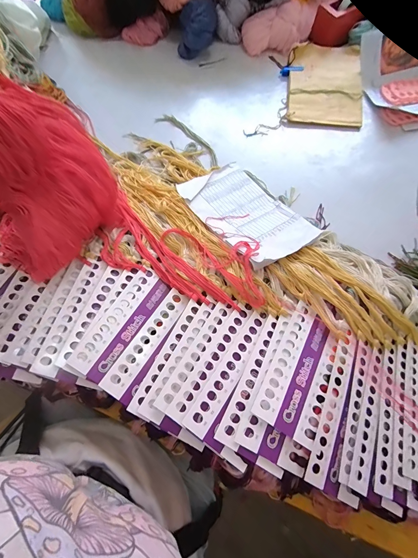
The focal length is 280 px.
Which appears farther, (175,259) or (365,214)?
(365,214)

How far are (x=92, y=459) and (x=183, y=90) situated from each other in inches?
28.75

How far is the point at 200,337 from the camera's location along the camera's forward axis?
33.9 centimetres

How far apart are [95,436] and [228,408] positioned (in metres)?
0.198

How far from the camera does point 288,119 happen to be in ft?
1.832

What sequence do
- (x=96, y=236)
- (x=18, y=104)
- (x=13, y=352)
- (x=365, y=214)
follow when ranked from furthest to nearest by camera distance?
1. (x=365, y=214)
2. (x=96, y=236)
3. (x=13, y=352)
4. (x=18, y=104)

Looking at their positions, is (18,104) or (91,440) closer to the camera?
(18,104)

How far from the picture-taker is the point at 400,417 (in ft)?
1.089

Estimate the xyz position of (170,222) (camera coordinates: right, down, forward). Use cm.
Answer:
(-5.8, -8.5, 41.7)

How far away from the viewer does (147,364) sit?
0.326m

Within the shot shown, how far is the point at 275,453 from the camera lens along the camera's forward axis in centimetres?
29.9

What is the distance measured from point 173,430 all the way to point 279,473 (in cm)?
12.4

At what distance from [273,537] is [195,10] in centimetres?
151.7

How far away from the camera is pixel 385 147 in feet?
1.745

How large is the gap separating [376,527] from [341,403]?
0.174 metres

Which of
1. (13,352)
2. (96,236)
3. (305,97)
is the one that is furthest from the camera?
(305,97)

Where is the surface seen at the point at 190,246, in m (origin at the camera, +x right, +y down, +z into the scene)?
(-0.028, -0.048, 0.407)

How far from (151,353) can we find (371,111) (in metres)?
0.626

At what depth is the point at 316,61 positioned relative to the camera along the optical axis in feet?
1.963

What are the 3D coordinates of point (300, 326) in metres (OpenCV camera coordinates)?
(0.120, 0.062, 0.363)

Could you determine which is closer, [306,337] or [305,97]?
[306,337]

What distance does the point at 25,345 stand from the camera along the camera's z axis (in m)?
0.332

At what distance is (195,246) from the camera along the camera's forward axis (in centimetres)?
39.8
